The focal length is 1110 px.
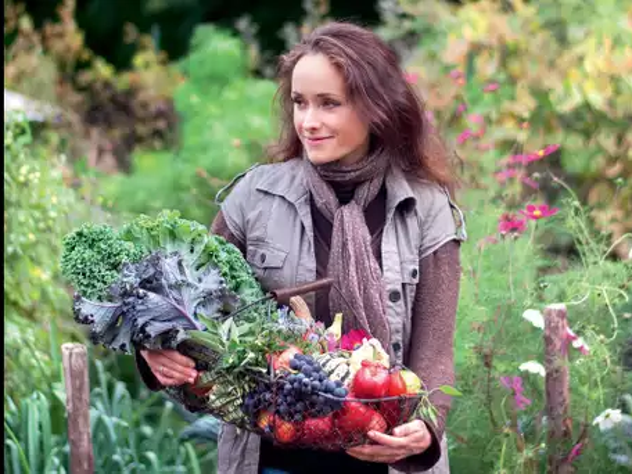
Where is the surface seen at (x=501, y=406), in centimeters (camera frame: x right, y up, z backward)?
(70, -64, -416)

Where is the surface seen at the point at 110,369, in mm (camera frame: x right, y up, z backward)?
(-1051, -676, -5665)

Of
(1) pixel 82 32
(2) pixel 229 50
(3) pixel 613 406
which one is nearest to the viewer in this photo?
(3) pixel 613 406

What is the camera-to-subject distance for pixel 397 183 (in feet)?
8.69

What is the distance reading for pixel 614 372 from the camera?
430 centimetres

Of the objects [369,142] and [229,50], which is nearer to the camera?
[369,142]

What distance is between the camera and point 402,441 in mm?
2301

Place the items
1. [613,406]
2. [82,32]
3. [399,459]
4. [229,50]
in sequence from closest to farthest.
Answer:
1. [399,459]
2. [613,406]
3. [229,50]
4. [82,32]

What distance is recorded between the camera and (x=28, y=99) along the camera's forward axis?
308 inches

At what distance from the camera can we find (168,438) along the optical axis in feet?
15.3

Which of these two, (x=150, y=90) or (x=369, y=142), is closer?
(x=369, y=142)

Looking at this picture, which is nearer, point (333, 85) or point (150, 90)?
point (333, 85)

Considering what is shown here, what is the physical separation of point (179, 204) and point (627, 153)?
2762 millimetres

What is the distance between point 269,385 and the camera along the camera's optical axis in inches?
89.3

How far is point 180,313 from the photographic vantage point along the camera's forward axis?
7.78 feet

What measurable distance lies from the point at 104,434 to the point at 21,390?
1.75ft

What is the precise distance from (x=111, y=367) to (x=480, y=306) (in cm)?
225

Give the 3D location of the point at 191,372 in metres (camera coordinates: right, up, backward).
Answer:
(-0.26, -0.29, -2.36)

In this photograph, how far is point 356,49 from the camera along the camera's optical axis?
8.41ft

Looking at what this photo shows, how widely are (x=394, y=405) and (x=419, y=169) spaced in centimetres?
68

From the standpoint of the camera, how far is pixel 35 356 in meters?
4.74

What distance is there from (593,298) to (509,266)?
352mm

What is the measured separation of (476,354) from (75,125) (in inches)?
210
